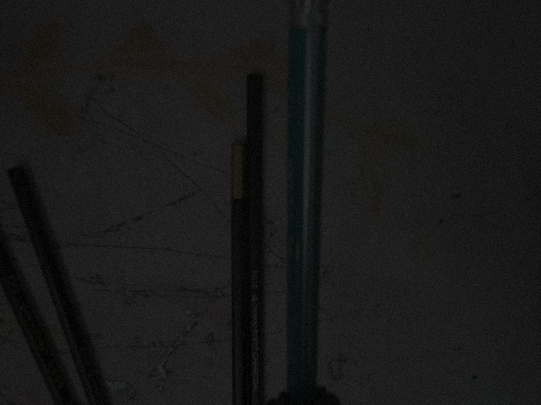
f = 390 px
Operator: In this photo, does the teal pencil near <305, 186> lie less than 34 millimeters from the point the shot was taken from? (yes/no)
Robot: No.
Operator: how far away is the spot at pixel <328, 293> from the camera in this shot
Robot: 198 millimeters.
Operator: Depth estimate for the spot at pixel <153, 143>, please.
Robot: 195 millimeters.
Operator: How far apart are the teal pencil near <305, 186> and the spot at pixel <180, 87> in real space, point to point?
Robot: 134 millimeters.
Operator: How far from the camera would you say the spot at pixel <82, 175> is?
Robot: 198 millimeters.
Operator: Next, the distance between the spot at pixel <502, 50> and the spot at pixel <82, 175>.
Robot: 212 millimeters.
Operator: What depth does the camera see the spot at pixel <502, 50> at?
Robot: 183 millimeters.
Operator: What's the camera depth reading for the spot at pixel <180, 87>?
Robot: 192 millimeters.
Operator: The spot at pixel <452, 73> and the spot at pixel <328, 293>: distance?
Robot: 118 millimeters.
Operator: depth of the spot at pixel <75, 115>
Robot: 196 millimeters.
